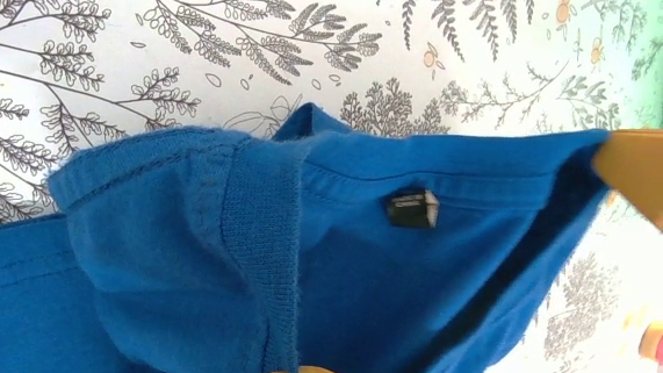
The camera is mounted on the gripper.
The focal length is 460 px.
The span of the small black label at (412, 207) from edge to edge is 0.019 m.
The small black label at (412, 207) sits 0.169 m from the camera.
